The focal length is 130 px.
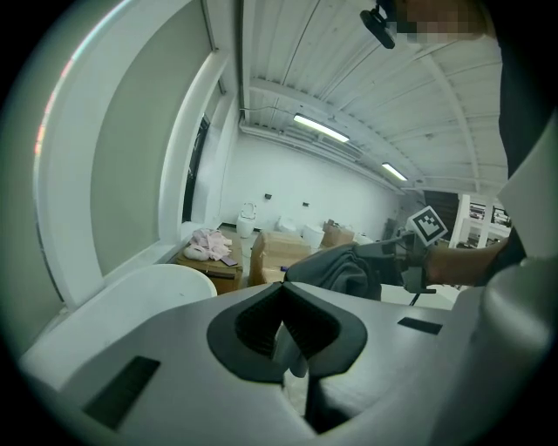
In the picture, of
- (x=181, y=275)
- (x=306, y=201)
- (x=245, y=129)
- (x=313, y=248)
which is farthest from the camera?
(x=306, y=201)

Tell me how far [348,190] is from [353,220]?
114.4cm

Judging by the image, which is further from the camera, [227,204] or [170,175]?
[227,204]

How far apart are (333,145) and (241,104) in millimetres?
2420

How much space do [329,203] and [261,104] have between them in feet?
10.866

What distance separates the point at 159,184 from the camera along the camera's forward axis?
947mm

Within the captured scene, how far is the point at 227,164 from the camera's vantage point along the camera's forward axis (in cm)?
278.6

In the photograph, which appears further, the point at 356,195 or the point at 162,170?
the point at 356,195

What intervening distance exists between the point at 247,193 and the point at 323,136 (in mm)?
2495

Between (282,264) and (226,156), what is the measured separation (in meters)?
2.406

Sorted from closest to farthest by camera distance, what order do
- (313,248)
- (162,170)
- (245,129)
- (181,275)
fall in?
(181,275)
(162,170)
(245,129)
(313,248)

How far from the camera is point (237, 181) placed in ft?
11.077

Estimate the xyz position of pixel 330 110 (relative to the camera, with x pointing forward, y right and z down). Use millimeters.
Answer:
(1895, 910, -1983)

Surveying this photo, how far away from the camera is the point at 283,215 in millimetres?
3862

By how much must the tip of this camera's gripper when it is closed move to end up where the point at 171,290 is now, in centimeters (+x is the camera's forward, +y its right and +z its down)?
(57.4, -75.1, 43.2)

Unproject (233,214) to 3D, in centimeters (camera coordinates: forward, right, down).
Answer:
(352.6, -130.3, -13.6)

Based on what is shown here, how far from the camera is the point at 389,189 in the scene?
15.178ft

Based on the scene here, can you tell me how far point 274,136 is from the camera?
119.58 inches

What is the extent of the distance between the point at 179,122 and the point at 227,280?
1479 mm

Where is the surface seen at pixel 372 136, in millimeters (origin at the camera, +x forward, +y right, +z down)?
(2165, 1936, -1754)

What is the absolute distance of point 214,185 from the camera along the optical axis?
7.003 ft

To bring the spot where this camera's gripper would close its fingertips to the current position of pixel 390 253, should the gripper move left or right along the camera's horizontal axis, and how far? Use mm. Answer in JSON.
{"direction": "right", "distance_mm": 204}

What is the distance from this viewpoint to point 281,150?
3471mm

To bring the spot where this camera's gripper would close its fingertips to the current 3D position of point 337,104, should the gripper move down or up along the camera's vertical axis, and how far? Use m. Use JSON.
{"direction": "up", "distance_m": 2.121}

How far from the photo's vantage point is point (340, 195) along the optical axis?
413.9cm

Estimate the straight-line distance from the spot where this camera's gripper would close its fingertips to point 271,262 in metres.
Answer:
1.174

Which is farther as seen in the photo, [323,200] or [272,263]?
[323,200]
